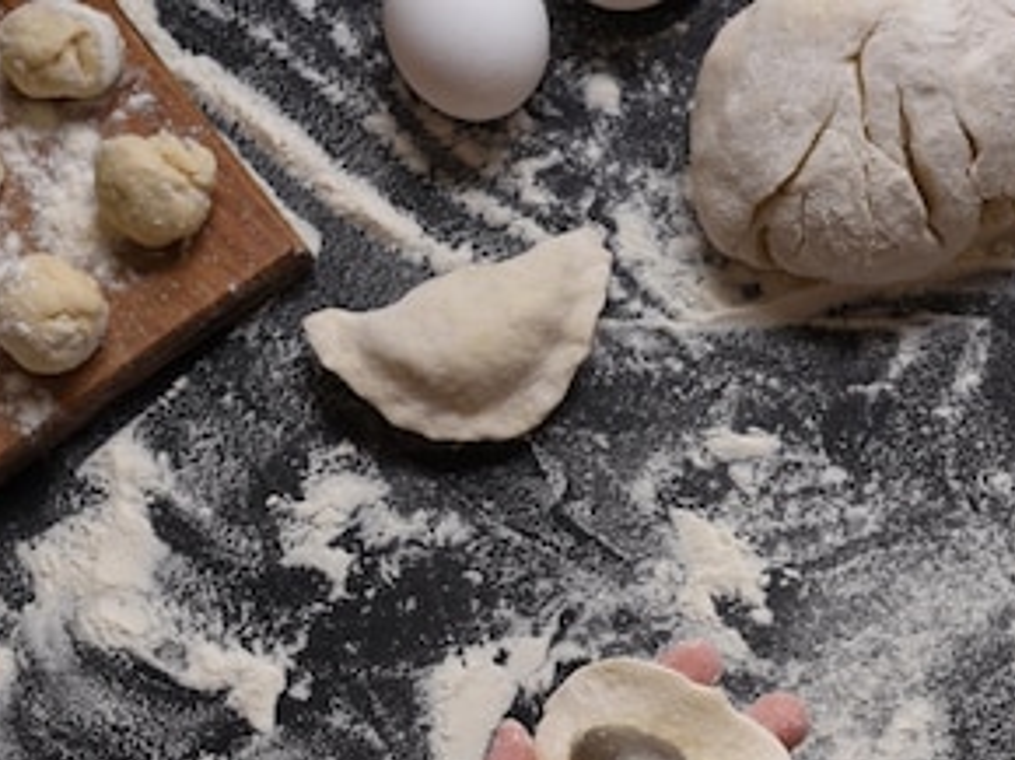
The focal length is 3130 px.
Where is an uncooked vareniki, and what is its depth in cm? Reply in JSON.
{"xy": [474, 341], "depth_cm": 87.0}
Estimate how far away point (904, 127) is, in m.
0.868
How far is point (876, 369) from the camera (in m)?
0.897
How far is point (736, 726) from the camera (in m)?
0.822
